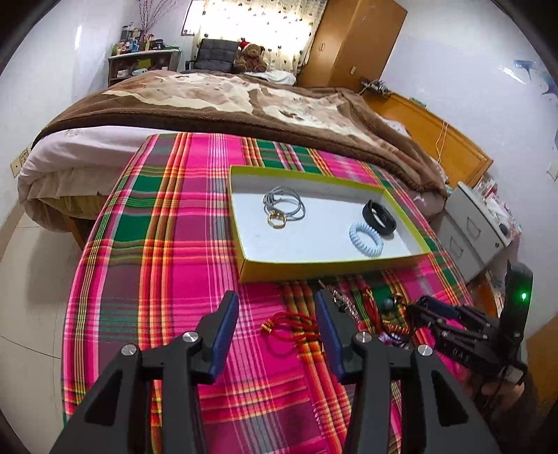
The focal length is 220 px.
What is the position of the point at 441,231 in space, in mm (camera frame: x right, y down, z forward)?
(833, -49, 845)

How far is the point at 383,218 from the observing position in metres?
0.32

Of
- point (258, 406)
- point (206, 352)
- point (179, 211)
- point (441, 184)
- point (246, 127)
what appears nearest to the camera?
point (206, 352)

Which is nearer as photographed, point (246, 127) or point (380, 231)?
point (380, 231)

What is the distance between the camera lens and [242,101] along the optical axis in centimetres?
79.4

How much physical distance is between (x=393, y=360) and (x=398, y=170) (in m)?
0.78

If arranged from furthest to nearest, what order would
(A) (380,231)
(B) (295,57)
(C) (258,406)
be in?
(B) (295,57) > (A) (380,231) > (C) (258,406)

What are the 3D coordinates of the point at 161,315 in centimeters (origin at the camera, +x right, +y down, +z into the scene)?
(-9.0, 5.9, 14.5)

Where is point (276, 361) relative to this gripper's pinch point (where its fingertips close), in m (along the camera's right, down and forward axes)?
(0.000, 0.060, 0.018)

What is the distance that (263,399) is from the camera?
0.13 metres

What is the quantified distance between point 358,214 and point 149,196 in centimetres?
29.6

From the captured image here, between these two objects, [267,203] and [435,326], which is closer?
[435,326]

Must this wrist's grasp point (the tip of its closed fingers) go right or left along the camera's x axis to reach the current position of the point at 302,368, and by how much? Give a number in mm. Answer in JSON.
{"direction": "right", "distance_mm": 22}

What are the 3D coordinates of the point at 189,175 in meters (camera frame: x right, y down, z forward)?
(-0.119, -0.090, 0.270)

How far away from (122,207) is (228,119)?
0.39 m

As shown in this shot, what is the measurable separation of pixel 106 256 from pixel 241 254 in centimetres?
13.3

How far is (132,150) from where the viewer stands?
0.37 metres

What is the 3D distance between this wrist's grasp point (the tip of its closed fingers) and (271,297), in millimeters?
58

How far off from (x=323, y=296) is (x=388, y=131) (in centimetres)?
127.3

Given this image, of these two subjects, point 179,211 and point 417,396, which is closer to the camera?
point 417,396

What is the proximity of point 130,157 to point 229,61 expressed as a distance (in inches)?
83.97

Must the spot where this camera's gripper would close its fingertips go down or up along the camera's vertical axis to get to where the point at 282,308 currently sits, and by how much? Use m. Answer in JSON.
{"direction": "down", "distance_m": 0.024}

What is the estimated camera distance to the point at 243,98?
862mm

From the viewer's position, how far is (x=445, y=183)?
996 mm

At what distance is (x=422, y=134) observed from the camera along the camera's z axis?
3.826 feet

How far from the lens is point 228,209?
24.6cm

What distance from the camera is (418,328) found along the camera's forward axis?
7.51 inches
